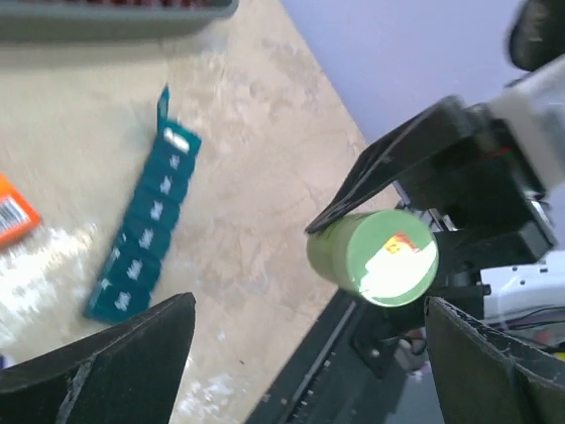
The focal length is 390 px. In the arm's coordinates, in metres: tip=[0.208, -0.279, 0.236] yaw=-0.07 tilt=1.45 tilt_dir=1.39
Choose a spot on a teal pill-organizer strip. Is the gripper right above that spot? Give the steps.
Teal pill-organizer strip: pixel (119, 296)
Going straight down, the gripper lands at: (115, 392)
Offset right in the image: about -0.022 m
Offset up in the image: about 0.060 m
Image right, in the arm's axes = (cos(yaw), sin(yaw)) = (cos(-0.07), sin(-0.07)) = (0.998, -0.070)
Image up, in the arm's axes = (-sin(yaw), cos(yaw)) = (0.070, 0.998)
Move = offset right * image right + offset up * image up = -0.022 * (0.998, -0.070) + 0.060 * (0.070, 0.998) = (-0.018, 0.061) m
Target = tip + move = (0.208, -0.279) + (-0.018, 0.061) = (0.190, -0.218) m
Length of the move = sqrt((-0.018)^2 + 0.061^2) = 0.064 m
Lined up (within 0.02 m)? 0.064 >= 0.02, so no
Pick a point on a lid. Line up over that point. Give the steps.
Lid: pixel (390, 255)
Going straight down, the gripper lands at: (115, 392)
Offset right in the image: about 0.052 m
Offset up in the image: about 0.040 m
Image right, in the arm's axes = (cos(yaw), sin(yaw)) = (cos(-0.07), sin(-0.07)) = (0.998, -0.070)
Image up, in the arm's axes = (-sin(yaw), cos(yaw)) = (0.070, 0.998)
Move = offset right * image right + offset up * image up = 0.052 * (0.998, -0.070) + 0.040 * (0.070, 0.998) = (0.055, 0.036) m
Target = tip + move = (0.208, -0.279) + (0.055, 0.036) = (0.263, -0.243) m
Length of the move = sqrt(0.055^2 + 0.036^2) = 0.066 m
Already lined up (within 0.02 m)? 0.066 >= 0.02, so no
